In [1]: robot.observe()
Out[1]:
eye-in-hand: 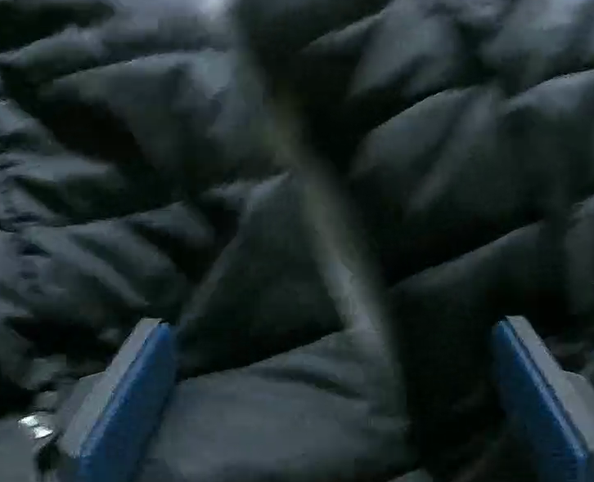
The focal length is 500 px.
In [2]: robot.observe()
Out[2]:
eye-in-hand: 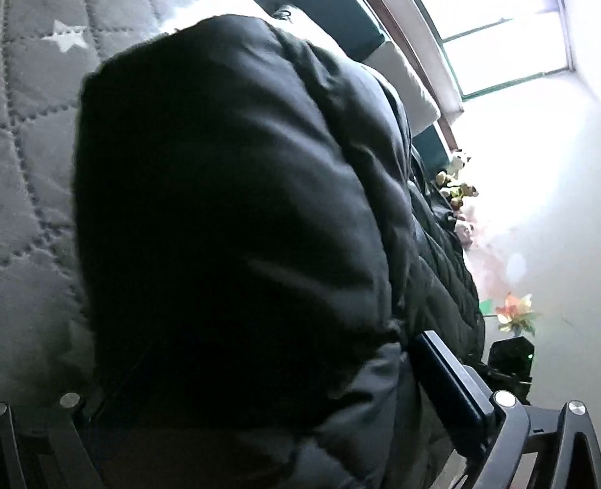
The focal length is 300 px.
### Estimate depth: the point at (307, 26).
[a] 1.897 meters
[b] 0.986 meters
b

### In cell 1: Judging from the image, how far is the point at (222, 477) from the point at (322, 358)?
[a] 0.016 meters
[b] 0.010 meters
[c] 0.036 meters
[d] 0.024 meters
c

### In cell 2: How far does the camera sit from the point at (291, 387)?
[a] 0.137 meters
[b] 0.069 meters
b

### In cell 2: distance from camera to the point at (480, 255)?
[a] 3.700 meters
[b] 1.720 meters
b

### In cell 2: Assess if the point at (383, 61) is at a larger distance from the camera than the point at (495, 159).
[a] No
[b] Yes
a

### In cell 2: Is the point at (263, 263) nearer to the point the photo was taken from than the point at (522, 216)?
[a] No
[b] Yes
b

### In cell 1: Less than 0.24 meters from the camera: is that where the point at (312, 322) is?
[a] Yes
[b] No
a

